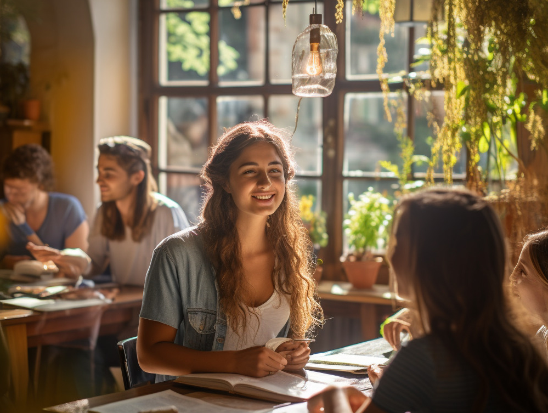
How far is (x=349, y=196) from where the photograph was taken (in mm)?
3870

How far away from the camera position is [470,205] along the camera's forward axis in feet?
4.07

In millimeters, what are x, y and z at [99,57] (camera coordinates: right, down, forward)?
(-1091, -933, 4185)

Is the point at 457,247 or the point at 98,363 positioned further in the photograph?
the point at 98,363

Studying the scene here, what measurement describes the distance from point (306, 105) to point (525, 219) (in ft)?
5.55

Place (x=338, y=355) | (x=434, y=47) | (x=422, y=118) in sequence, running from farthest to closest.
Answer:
(x=422, y=118) > (x=434, y=47) > (x=338, y=355)

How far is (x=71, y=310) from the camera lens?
288 centimetres

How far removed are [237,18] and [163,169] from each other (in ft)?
3.49

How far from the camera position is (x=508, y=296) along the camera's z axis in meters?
1.27

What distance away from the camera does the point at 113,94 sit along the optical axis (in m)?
4.30

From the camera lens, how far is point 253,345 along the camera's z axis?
6.62 feet

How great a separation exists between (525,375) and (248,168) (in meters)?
1.10

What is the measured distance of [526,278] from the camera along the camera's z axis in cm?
183

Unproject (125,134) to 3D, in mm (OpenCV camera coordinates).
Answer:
(-971, -469, 4371)

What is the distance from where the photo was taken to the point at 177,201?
4.36m

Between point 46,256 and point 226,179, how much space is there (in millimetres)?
1569

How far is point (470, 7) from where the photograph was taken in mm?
2214

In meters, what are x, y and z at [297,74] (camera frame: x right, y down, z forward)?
(0.08, -0.42, 2.16)

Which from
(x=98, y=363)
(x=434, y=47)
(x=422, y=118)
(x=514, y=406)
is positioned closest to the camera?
(x=514, y=406)

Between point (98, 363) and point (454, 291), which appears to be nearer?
point (454, 291)

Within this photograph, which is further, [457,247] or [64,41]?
[64,41]

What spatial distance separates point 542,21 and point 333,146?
1764 mm

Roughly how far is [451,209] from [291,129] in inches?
111
